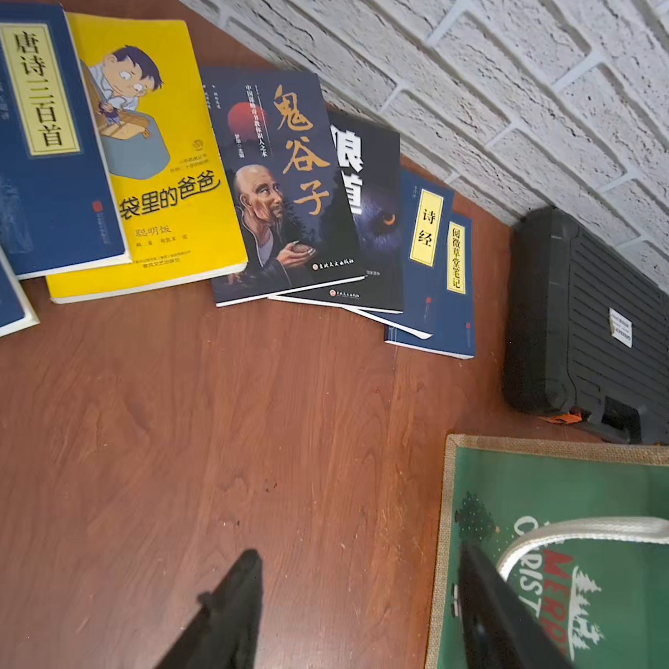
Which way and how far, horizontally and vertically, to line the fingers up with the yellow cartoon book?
Left: 19.1 centimeters, up: 13.9 centimeters.
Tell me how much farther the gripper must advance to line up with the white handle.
About 11.0 centimeters.
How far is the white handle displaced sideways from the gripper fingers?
Right: 18.8 centimeters.
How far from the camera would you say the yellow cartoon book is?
About 31.9 centimeters.
